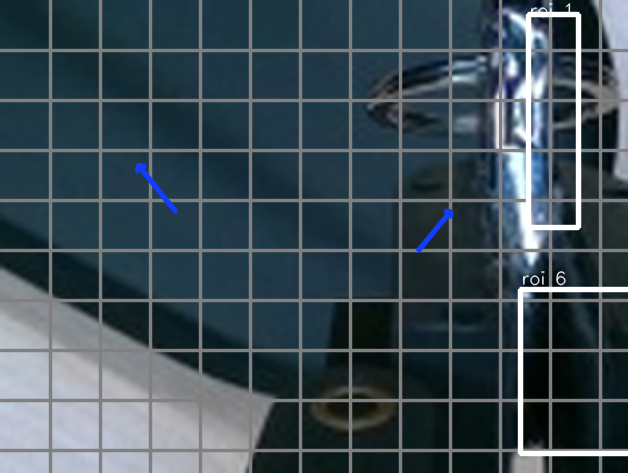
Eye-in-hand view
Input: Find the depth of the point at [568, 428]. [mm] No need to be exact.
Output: 85
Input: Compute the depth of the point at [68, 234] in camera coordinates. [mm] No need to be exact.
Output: 304
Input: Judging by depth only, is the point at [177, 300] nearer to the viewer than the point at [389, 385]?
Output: No.
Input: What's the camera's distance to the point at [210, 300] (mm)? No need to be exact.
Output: 297
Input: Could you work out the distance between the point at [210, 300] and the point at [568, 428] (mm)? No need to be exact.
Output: 219
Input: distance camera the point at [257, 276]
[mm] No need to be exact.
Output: 297
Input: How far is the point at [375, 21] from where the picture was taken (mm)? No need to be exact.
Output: 302
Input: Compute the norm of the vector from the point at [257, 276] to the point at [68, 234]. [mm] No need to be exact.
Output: 56
